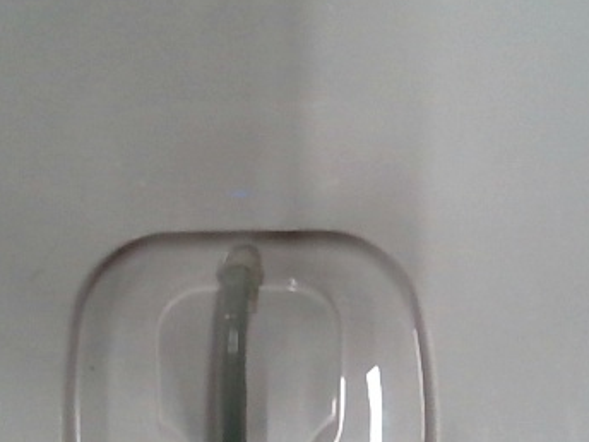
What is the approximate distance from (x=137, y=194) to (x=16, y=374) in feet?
0.19

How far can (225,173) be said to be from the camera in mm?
166

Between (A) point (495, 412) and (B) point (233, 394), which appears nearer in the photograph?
(B) point (233, 394)

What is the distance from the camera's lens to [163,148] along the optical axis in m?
0.16

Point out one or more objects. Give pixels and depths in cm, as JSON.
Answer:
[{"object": "thin handle bar", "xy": [237, 355], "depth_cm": 15.4}]

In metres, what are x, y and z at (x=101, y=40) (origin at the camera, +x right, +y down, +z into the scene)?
(-0.046, -0.043, 0.159)

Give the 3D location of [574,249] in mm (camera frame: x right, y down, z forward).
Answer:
(71, 7, 170)

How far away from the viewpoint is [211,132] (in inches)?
6.46

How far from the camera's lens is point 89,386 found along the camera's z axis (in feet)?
0.56

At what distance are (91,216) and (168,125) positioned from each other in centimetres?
3.0

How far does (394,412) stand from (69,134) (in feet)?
0.36

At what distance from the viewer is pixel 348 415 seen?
17.2cm

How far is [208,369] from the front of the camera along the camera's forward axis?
0.548 feet

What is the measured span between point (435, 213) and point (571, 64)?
48 millimetres

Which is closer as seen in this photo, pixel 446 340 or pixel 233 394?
pixel 233 394

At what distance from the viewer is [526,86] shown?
16.5cm

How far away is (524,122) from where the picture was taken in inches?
6.55
